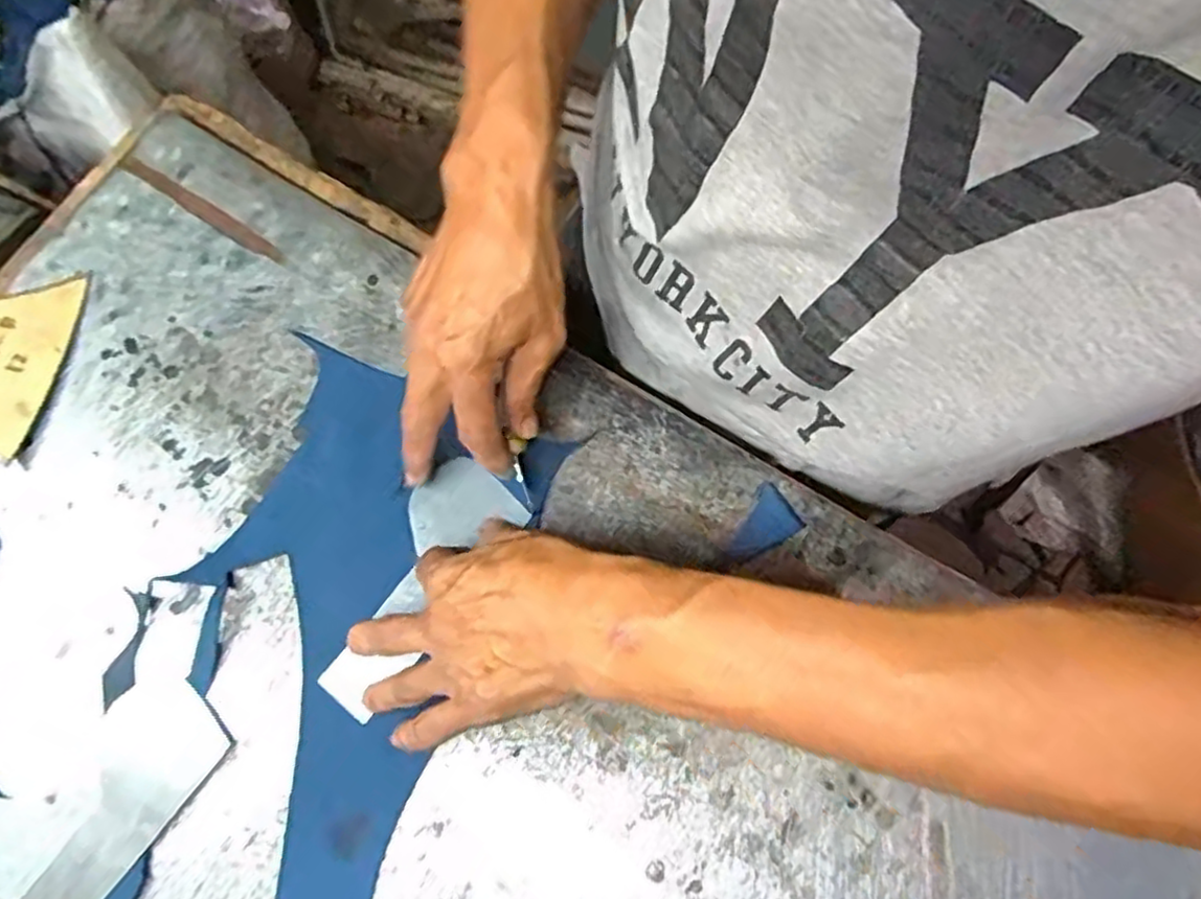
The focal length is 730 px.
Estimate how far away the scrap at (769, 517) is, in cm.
41.3
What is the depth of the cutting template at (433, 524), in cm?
40.7
